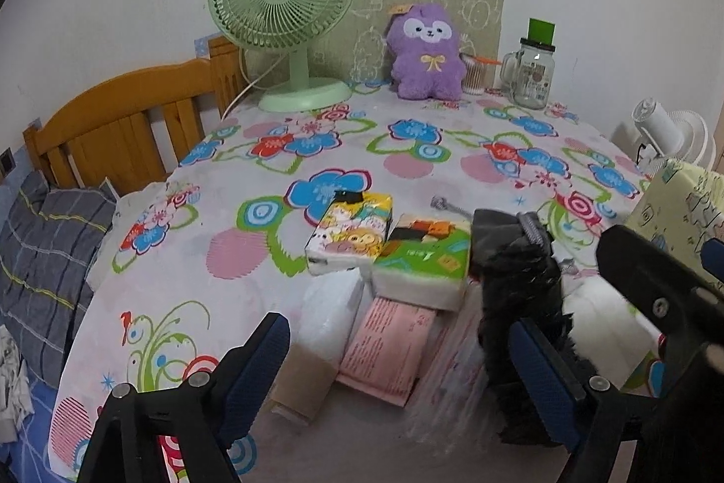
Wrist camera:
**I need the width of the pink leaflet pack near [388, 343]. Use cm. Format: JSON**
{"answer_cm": 4.2}

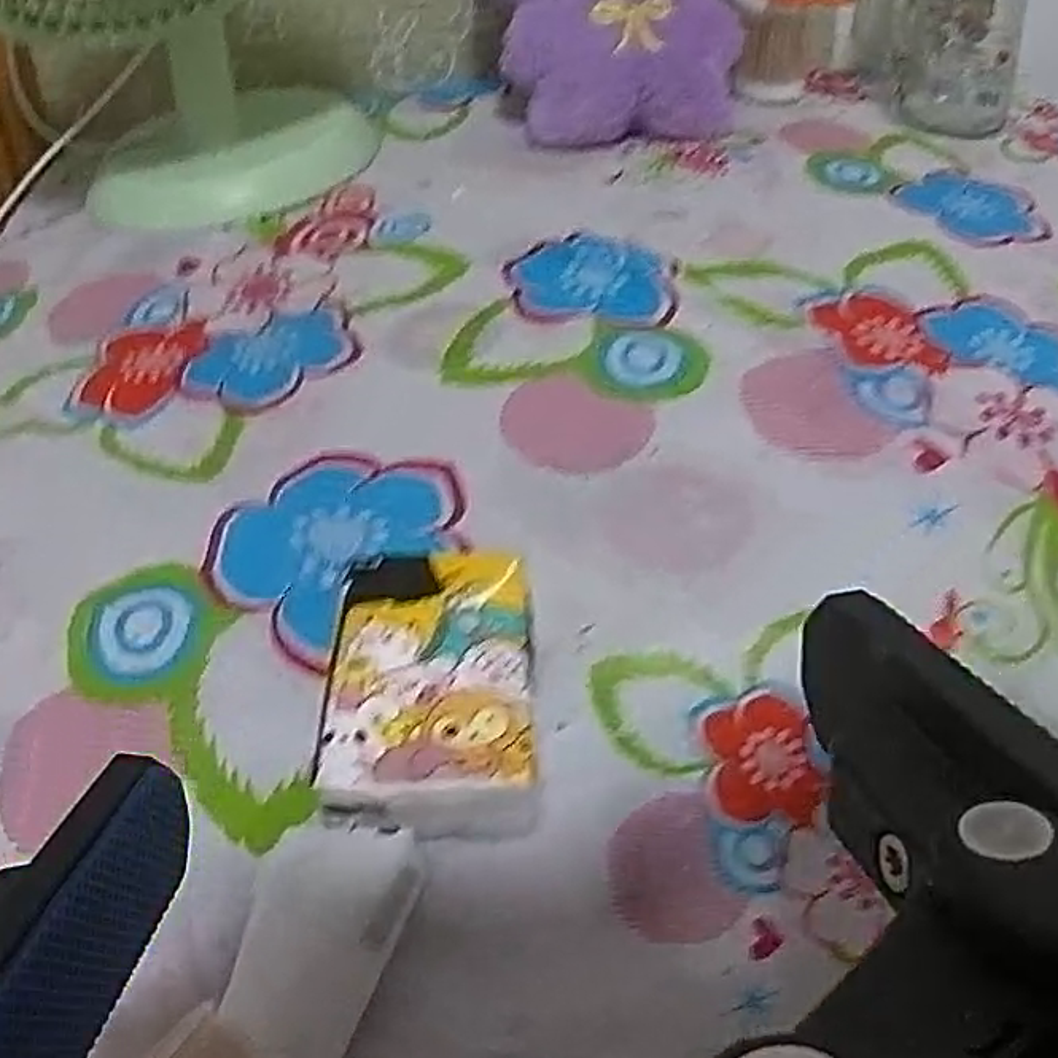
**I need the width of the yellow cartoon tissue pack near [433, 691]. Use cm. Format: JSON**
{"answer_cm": 5.0}

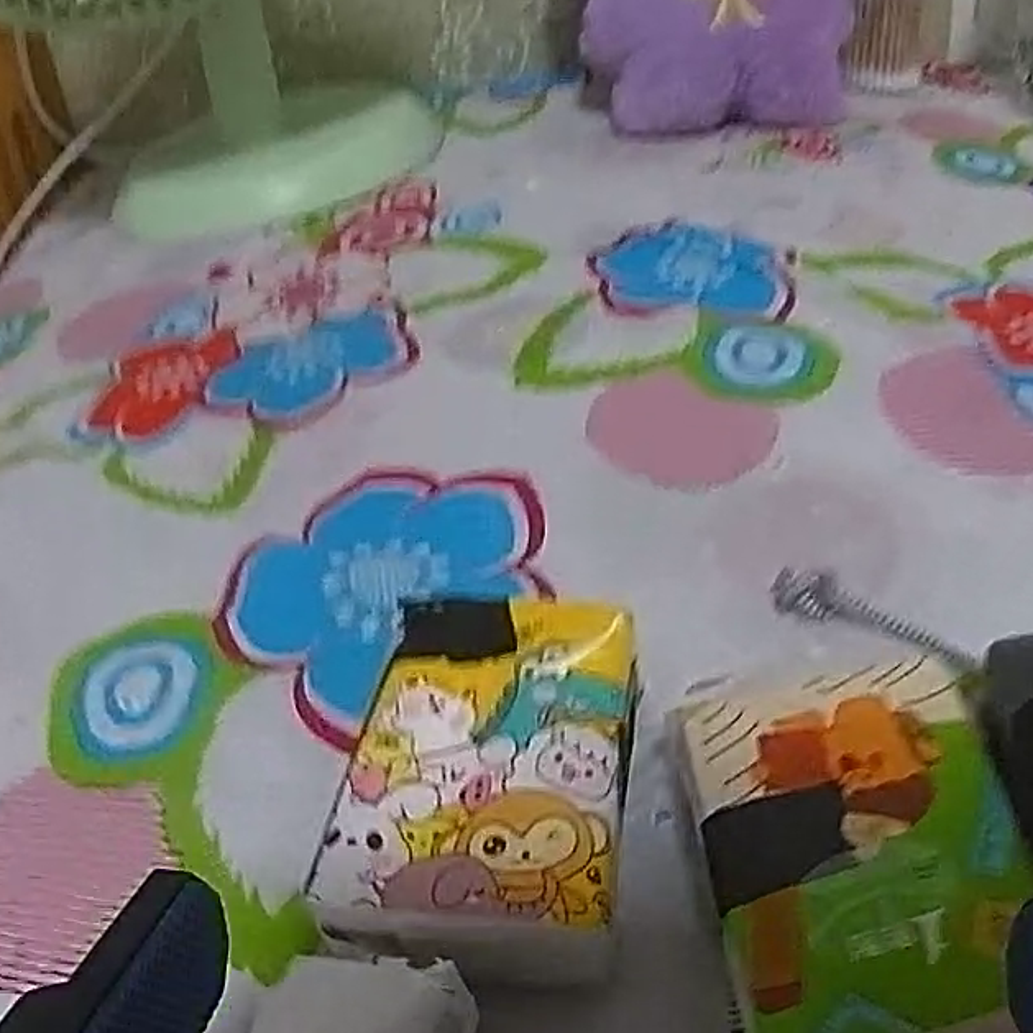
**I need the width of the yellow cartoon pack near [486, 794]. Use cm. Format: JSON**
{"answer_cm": 5.0}

